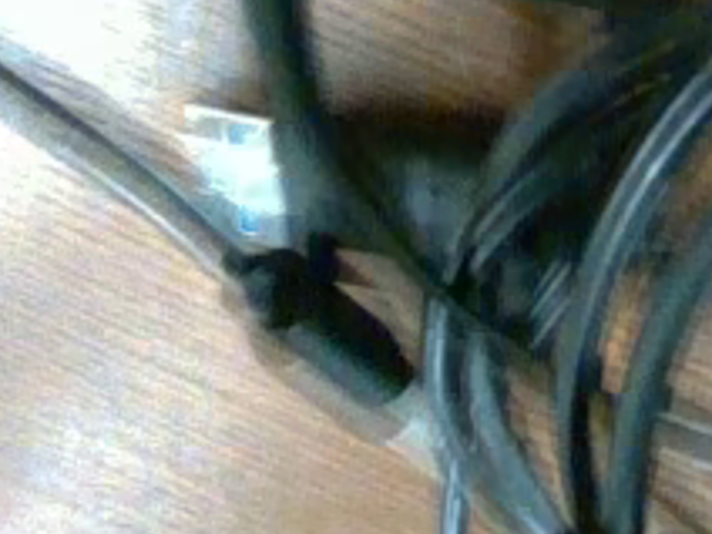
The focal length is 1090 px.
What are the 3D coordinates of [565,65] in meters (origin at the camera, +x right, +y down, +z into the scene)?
(0.019, -0.019, 0.100)

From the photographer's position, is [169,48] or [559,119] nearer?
[559,119]

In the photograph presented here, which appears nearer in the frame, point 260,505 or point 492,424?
point 492,424

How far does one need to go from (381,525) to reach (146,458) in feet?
0.117

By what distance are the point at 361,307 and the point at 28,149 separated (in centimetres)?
4.5

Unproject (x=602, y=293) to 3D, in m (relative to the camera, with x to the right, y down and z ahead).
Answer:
(0.024, 0.003, 0.105)

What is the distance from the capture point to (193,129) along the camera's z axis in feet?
0.417

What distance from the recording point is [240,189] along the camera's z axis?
0.423ft

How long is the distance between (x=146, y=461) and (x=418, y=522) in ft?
0.136

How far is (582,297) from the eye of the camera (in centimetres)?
10.6

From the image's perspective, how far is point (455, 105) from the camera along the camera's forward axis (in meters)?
0.109

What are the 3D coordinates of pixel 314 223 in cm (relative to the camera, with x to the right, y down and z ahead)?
(-0.4, -0.5, 12.3)

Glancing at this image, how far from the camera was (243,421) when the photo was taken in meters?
0.152

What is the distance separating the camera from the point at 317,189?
0.391ft

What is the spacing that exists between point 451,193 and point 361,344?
21 mm

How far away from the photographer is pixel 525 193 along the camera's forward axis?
10.6 cm

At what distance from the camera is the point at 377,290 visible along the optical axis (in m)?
0.124

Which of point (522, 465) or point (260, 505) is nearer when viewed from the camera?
point (522, 465)

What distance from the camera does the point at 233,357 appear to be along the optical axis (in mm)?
146

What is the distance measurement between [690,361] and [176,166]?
0.062 m

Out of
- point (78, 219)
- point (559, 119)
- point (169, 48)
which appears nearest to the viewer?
point (559, 119)

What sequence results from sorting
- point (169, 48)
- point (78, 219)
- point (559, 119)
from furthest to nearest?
point (78, 219) > point (169, 48) > point (559, 119)

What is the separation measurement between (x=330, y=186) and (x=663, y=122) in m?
0.038
